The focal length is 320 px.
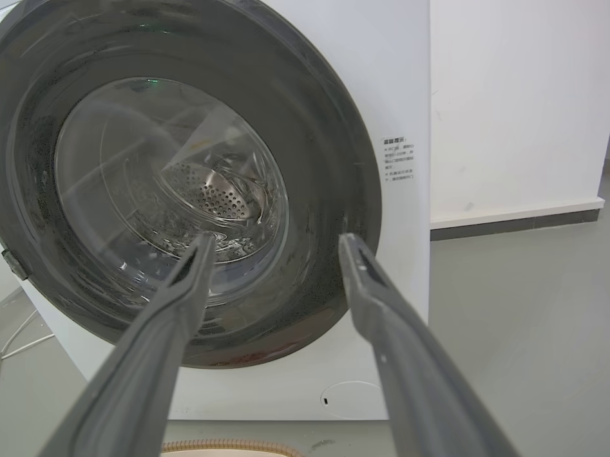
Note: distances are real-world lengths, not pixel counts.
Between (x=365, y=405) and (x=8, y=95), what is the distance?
66.6cm

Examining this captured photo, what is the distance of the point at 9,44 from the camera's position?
27.1 cm

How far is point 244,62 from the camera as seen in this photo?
0.909 ft

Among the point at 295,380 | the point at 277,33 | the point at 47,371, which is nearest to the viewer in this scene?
the point at 277,33

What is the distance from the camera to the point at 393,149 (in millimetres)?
333

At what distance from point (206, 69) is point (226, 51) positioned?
2.7 centimetres

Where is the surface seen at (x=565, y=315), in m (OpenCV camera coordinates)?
(0.565, 0.190, 0.741)

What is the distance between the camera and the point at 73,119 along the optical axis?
338 millimetres

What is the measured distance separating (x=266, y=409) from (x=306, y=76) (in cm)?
57.2

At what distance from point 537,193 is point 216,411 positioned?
40.32 inches

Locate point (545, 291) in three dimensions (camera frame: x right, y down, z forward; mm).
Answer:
(571, 151, 812)

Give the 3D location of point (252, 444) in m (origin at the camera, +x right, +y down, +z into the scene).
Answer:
(-0.079, 0.319, 0.464)

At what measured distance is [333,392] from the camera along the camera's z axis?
1.794ft

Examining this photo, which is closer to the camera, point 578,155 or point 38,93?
point 38,93

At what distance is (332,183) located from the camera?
0.323 m

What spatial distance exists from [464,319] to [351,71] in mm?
681

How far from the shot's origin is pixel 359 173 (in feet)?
1.017

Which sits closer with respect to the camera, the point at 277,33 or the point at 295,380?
the point at 277,33

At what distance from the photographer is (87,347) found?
53.2 cm

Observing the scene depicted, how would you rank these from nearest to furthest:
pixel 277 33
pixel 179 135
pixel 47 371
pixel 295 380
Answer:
pixel 277 33 → pixel 179 135 → pixel 295 380 → pixel 47 371

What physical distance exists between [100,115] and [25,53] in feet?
0.286

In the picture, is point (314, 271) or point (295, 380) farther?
point (295, 380)

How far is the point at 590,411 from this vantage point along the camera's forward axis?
1.841 ft
